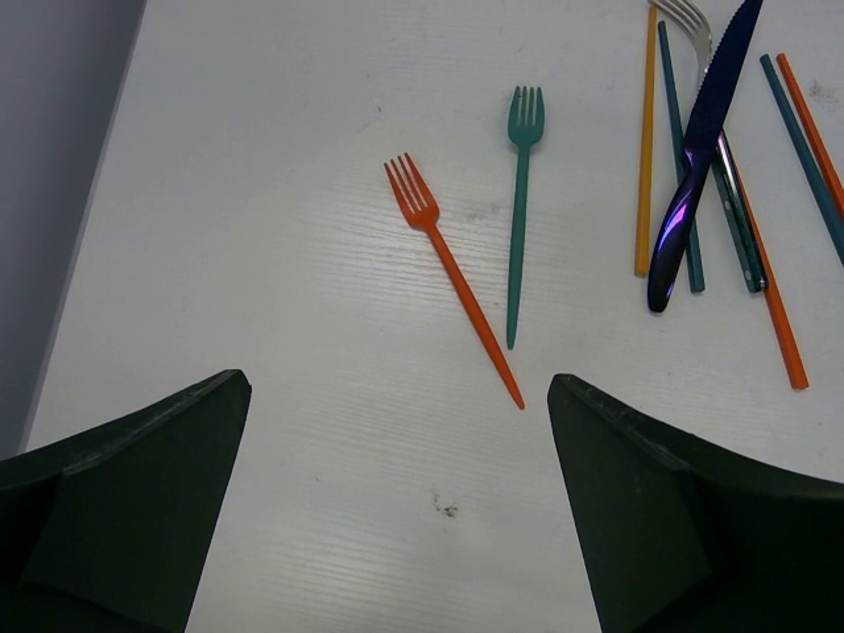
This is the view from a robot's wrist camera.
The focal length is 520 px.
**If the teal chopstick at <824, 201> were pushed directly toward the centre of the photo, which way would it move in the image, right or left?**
left

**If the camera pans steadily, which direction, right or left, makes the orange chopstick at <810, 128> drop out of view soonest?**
left

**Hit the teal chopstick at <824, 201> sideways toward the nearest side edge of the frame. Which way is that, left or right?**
right

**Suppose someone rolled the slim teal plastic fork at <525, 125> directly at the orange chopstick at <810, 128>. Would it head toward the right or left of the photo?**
right

